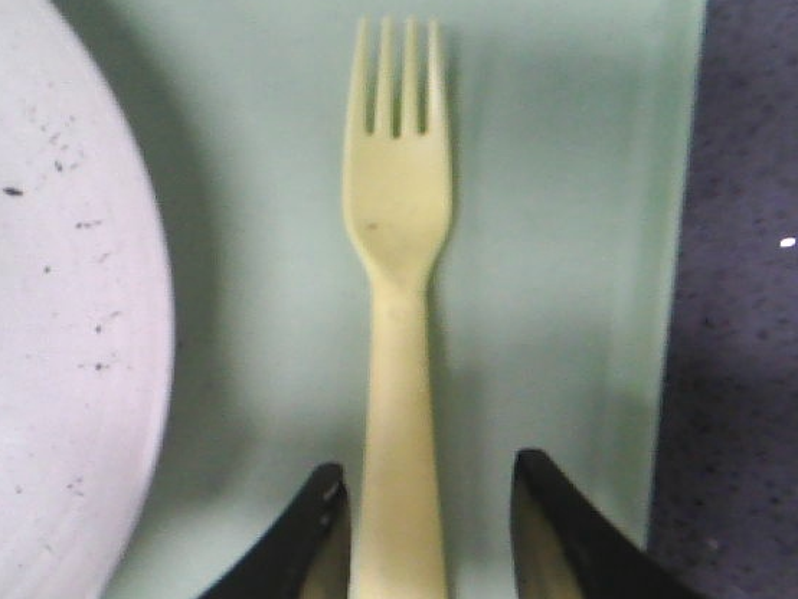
What lateral and vertical jog brings the TCP onto the line toward the plate at <69, 272> in cm?
Answer:
8.2 centimetres left and 2.5 centimetres up should do it.
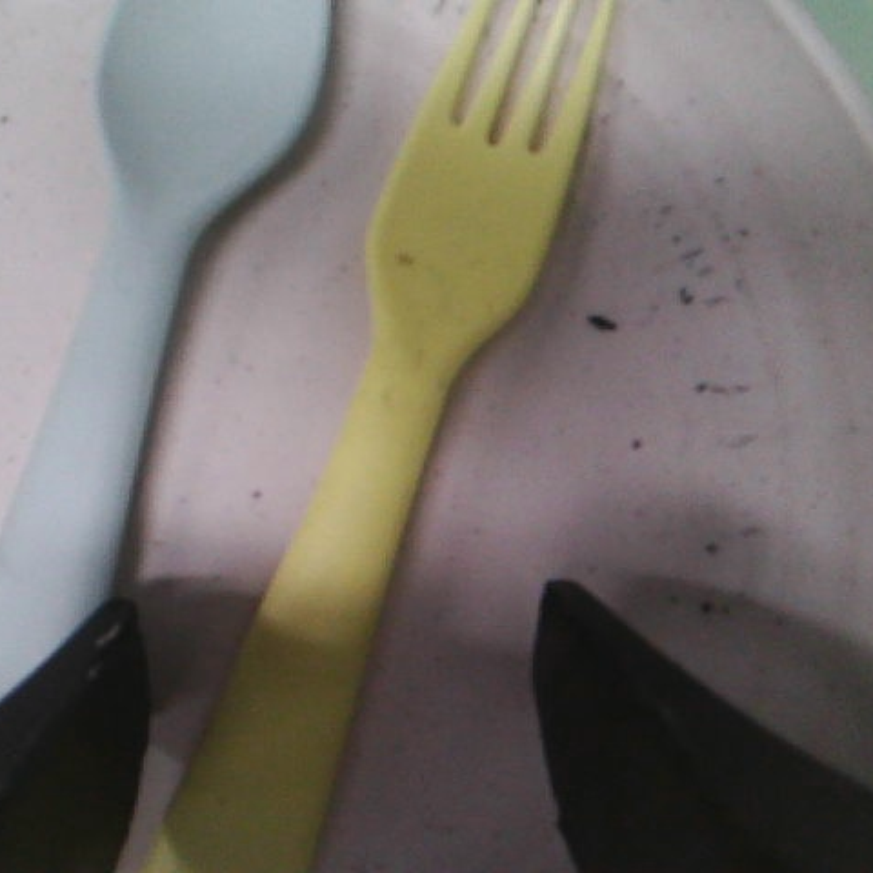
What lateral and vertical jog brings the TCP onto the line toward the fork at <475, 190> in cm?
Answer:
1.7 centimetres right and 5.6 centimetres up should do it.
